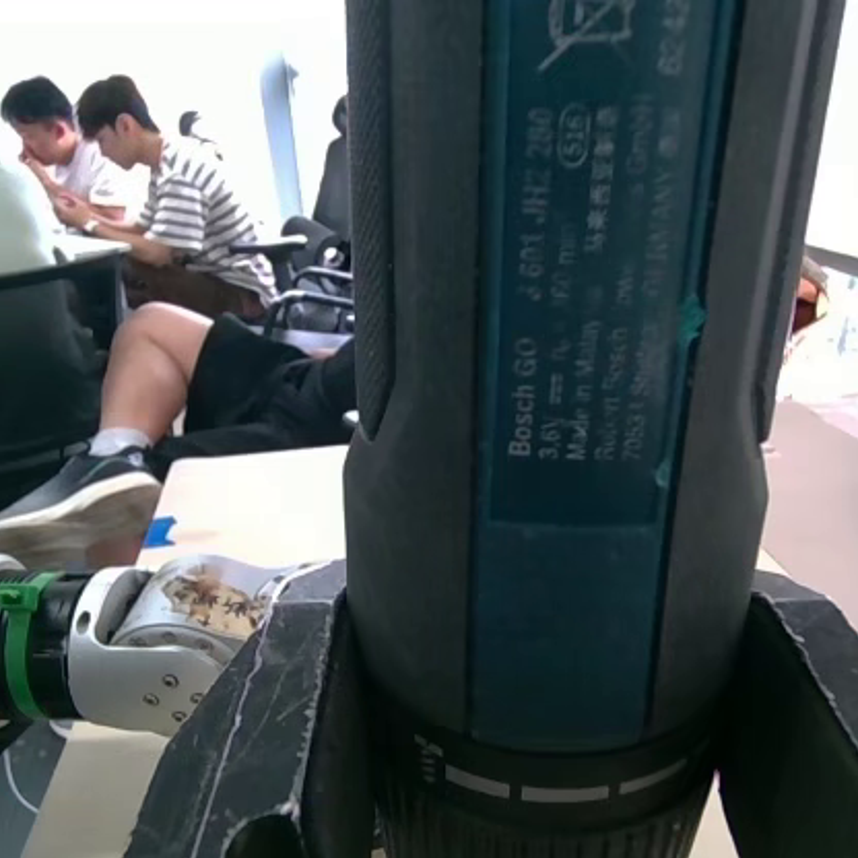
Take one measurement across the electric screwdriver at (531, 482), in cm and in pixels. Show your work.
Actual size ≈ 3.4 cm
Endpoints: (345, 481), (764, 485)
Size in the image = √((764 − 345)² + (485 − 481)²) = 419 px
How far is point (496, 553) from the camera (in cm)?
6.3
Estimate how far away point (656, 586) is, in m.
0.064
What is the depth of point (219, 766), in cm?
6.0
